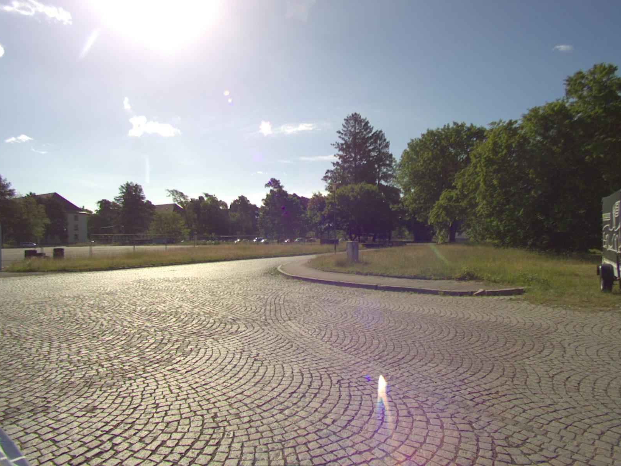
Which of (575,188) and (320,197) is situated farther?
(320,197)

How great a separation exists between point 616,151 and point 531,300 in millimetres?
22426

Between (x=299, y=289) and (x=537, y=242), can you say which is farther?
(x=537, y=242)

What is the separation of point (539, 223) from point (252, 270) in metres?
21.0

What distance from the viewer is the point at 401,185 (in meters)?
63.0

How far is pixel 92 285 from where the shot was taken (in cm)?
1352

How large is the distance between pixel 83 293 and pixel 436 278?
35.7ft

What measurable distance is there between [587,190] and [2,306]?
27.7 metres

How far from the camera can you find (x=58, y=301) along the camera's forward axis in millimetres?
9703

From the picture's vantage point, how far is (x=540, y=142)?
2527cm

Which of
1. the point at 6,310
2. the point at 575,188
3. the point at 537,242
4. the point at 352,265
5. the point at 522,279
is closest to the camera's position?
the point at 6,310

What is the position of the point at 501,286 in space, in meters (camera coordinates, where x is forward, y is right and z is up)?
(10.63, 5.10, -1.40)

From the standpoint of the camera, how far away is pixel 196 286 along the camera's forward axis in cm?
1293

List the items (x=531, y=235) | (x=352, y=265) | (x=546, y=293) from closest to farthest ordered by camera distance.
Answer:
(x=546, y=293)
(x=352, y=265)
(x=531, y=235)

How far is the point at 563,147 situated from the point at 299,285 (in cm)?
2366

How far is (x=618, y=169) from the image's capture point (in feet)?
73.9

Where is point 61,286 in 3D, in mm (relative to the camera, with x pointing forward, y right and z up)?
(13536, -8948, -1861)

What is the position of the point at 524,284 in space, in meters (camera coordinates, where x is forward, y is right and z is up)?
(10.54, 5.66, -1.32)

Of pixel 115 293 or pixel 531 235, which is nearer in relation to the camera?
pixel 115 293

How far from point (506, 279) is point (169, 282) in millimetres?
11308

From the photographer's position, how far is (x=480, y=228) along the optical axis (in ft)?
113

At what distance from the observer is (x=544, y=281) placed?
1049 centimetres

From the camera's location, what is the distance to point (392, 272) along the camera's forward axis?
541 inches
